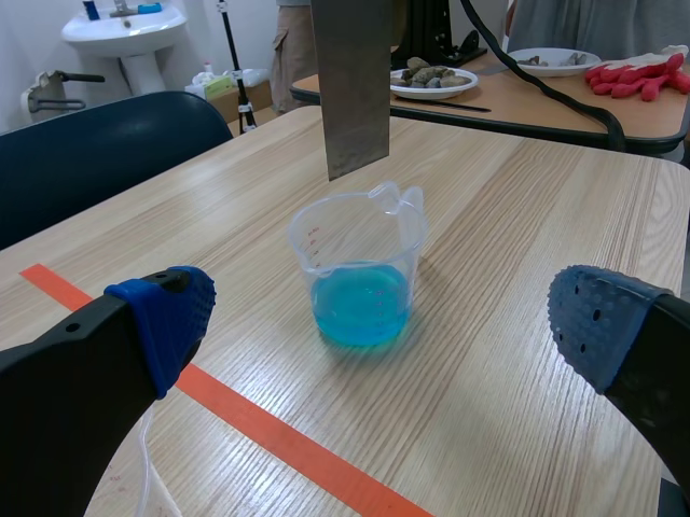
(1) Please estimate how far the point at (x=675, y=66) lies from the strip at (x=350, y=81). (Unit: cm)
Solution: I'd say 77.4 cm.
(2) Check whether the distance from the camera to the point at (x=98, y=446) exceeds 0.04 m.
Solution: Yes
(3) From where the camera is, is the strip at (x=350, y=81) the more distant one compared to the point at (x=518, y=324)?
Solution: No
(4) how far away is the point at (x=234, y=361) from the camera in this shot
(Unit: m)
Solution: 0.311 m from the camera.
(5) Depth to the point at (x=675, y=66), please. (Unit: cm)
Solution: Roughly 70.1 cm from the viewpoint.
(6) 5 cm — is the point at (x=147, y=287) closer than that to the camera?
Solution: No
